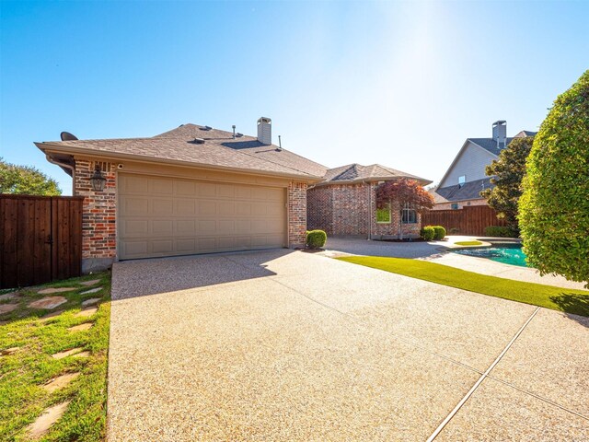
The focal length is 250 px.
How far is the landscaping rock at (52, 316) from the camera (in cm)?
327.4
